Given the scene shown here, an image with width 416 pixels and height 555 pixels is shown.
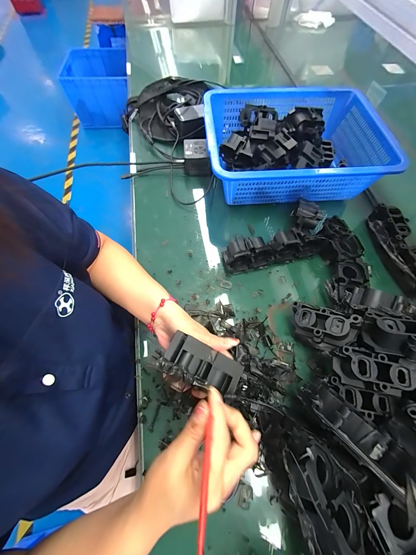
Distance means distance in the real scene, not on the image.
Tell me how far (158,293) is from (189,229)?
0.222 meters

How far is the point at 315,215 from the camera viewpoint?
0.420 meters

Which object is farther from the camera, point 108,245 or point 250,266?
point 250,266

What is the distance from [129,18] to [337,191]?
149.3cm

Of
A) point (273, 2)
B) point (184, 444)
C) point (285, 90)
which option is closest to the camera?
point (184, 444)

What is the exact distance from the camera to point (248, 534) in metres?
0.286

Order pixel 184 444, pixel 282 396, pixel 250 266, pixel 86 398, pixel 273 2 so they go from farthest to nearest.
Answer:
pixel 273 2
pixel 250 266
pixel 282 396
pixel 86 398
pixel 184 444

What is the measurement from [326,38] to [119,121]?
1669 mm

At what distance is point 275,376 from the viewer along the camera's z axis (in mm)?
357

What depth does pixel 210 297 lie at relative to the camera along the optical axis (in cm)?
42.3

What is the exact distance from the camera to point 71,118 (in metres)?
2.099

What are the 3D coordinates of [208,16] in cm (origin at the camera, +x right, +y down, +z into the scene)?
(0.5, -128.2, 105.0)

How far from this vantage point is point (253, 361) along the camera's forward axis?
35.4 cm

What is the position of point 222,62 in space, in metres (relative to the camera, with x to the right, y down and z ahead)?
(0.079, -1.190, 1.184)

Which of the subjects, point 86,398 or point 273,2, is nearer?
point 86,398

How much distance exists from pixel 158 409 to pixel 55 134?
262.0 cm

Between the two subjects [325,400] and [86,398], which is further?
[325,400]

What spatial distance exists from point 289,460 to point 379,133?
665mm

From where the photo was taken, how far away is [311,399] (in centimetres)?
29.5

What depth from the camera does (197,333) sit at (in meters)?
0.274

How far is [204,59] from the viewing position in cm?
115.1

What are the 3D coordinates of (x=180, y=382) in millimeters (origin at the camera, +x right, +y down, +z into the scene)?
(-32, 120, 244)

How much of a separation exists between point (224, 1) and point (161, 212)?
1.293m
